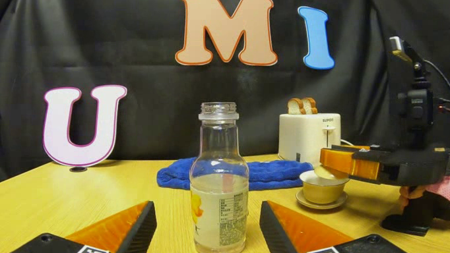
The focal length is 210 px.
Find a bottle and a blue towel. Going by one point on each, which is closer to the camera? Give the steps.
Bottle: pixel (218, 169), depth ≈ 17.7 cm
Blue towel: pixel (274, 174), depth ≈ 40.1 cm
Compare the depths: 17.7 < 40.1
Answer: bottle
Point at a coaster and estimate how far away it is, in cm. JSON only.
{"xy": [338, 202], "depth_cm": 25.9}
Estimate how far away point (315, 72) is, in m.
0.71
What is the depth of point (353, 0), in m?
0.72
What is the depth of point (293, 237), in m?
0.09
